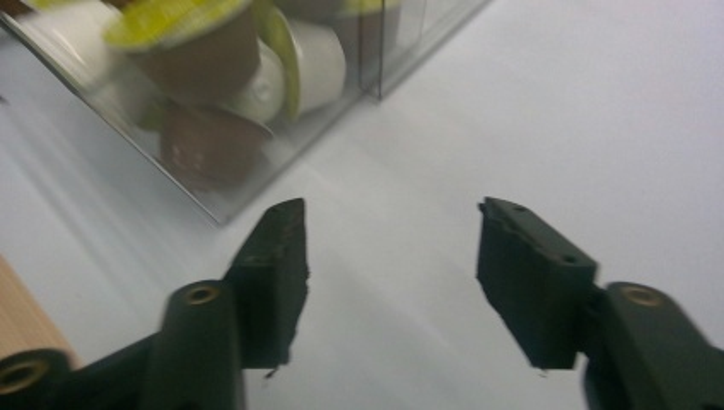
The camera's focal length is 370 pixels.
Prompt: Give the depth of the surface at (x=144, y=262) relative to the camera.
[a] 29 cm
[b] 46 cm
[c] 18 cm
Response: c

Prompt: camera to the surface at (x=581, y=70) distance pls
[a] 11 cm
[b] 23 cm
[c] 5 cm
Response: b

Prompt: Where along the depth axis is the surface at (x=475, y=169), counting from the camera?
[a] 53 cm
[b] 32 cm
[c] 20 cm
[d] 87 cm
Response: c

